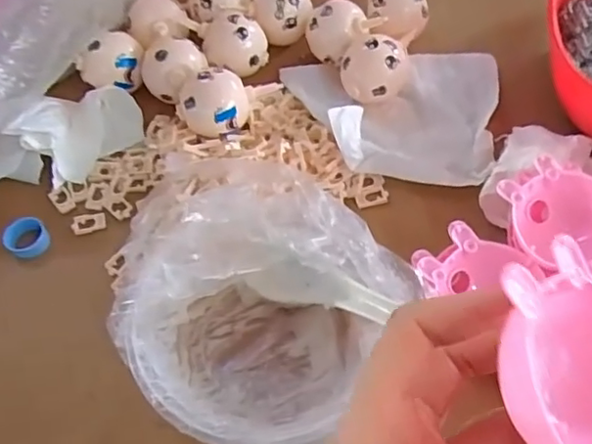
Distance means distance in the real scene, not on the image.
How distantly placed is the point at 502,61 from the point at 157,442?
1.249ft

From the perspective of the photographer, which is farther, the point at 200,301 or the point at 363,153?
the point at 363,153

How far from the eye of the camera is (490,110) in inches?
16.89

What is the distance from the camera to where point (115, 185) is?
43.2 centimetres

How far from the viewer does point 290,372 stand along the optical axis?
349mm

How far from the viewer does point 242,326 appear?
0.369 metres

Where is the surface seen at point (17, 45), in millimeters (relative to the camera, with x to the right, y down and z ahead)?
(-173, -110, 381)

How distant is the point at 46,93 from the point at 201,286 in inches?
8.58

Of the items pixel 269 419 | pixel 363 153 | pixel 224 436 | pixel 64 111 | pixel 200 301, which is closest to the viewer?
pixel 224 436

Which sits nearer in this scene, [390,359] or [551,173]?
[390,359]

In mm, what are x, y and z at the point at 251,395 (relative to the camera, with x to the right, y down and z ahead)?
(-25, 98, 340)

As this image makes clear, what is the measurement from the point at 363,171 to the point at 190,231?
0.129 m

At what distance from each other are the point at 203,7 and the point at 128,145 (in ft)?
0.417

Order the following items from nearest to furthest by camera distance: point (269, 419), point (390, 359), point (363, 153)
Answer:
point (390, 359) → point (269, 419) → point (363, 153)

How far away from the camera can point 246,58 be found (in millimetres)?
459

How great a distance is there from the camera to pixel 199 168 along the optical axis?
422 mm

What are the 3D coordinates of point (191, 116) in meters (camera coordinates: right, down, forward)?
(-0.074, -0.074, 0.430)

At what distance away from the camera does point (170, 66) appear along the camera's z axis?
0.440m

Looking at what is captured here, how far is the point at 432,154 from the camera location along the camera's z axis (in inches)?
16.63

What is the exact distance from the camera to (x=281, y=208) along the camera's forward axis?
14.34 inches

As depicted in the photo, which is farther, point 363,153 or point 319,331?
point 363,153

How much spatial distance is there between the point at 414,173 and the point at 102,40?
0.824ft

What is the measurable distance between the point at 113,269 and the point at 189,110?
0.121 m
